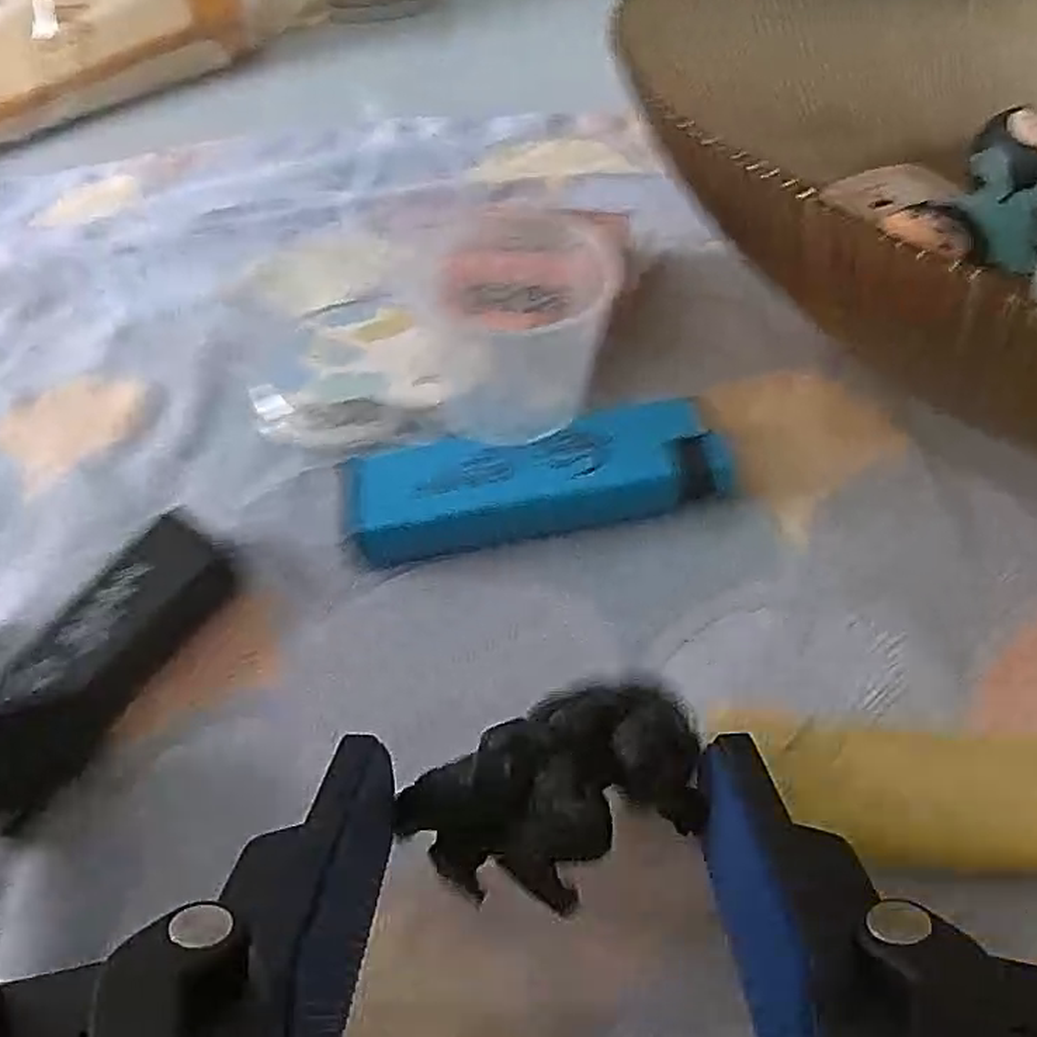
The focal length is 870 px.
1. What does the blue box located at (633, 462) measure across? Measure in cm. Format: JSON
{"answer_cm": 2}
